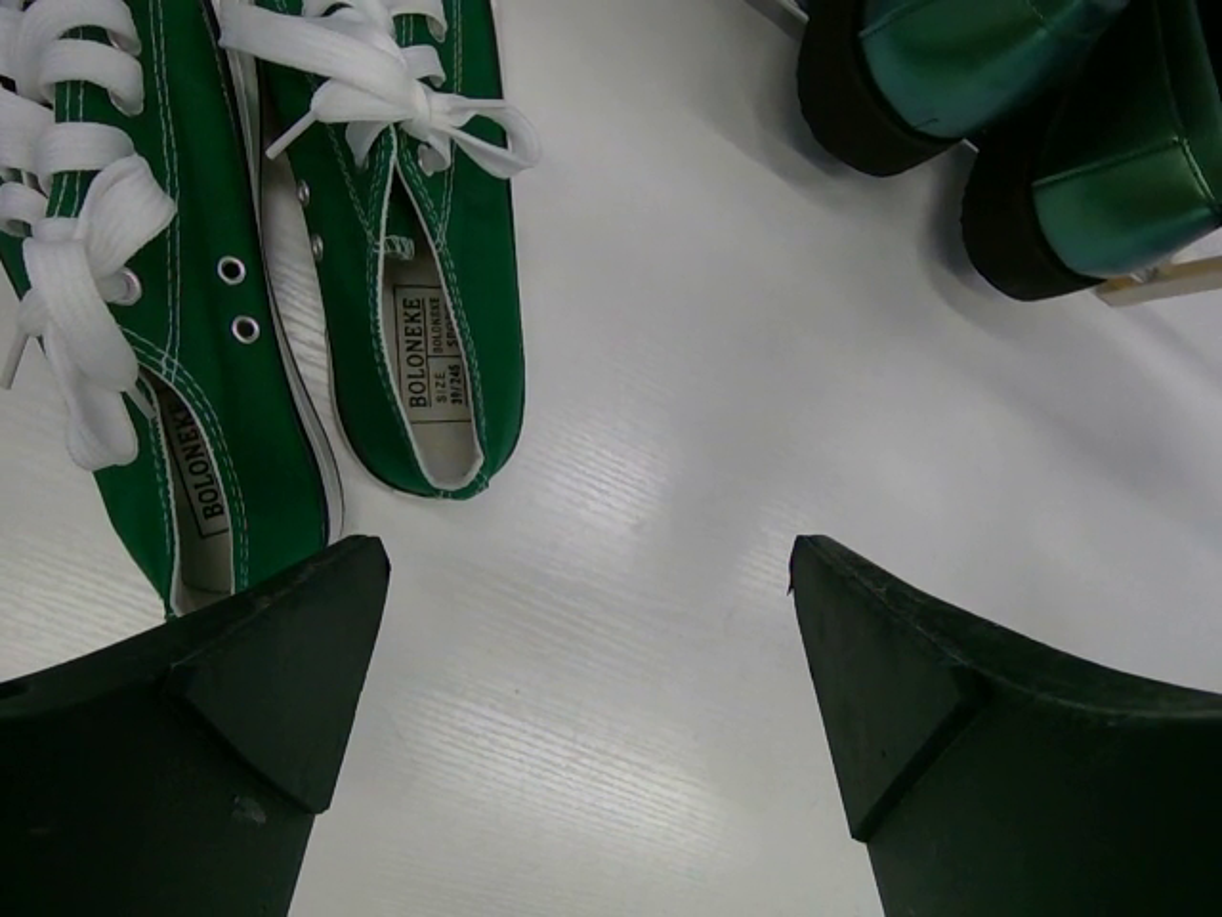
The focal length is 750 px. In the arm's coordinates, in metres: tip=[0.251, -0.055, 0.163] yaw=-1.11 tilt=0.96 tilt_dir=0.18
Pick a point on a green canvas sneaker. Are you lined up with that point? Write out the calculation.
Green canvas sneaker: pixel (128, 249)
Going straight down, the gripper lands at: (455, 514)
Offset right in the picture ≈ -0.091 m
Offset up in the picture ≈ 0.068 m
Picture right, in the arm's axes = (cos(yaw), sin(yaw)) = (cos(-1.11), sin(-1.11)) = (0.445, -0.896)
Picture up, in the arm's axes = (-sin(yaw), cos(yaw)) = (0.896, 0.445)
Move = offset right × picture right + offset up × picture up = -0.091 × (0.445, -0.896) + 0.068 × (0.896, 0.445) = (0.020, 0.112) m
New position = tip + move = (0.251, -0.055) + (0.020, 0.112) = (0.271, 0.057) m
Distance to move = √(0.020² + 0.112²) = 0.114 m
Lined up (within 0.02 m)? 0.114 ≥ 0.02, so no
